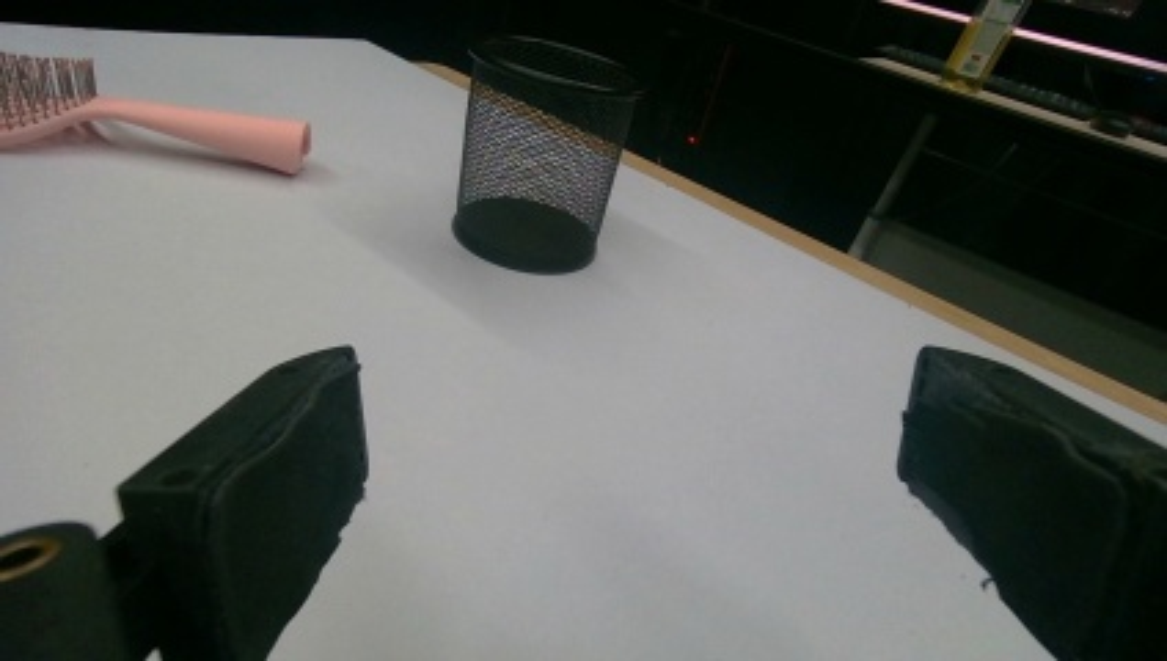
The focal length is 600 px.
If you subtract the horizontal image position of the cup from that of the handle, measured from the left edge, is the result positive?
no

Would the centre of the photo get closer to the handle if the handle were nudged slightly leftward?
no

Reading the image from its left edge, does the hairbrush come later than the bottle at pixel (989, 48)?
no

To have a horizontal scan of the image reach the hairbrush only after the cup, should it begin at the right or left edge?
right

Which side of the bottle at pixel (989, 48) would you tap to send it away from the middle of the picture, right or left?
left

